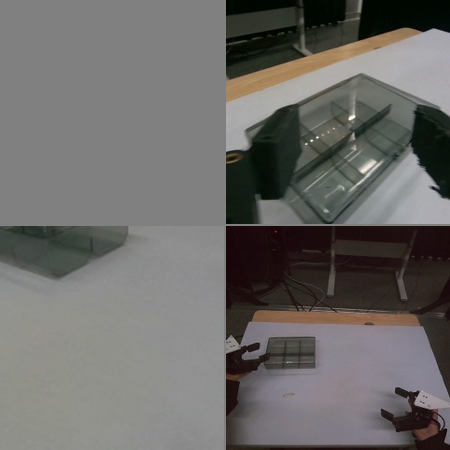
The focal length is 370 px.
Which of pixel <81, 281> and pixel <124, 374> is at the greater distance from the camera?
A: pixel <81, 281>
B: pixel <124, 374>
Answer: A
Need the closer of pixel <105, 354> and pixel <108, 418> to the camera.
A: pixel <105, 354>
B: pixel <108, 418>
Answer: B
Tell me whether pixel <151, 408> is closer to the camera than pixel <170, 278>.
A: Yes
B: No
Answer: A
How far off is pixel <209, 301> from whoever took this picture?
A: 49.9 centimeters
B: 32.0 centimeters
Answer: B
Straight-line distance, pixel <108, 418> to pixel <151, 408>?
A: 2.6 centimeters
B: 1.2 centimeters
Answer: A
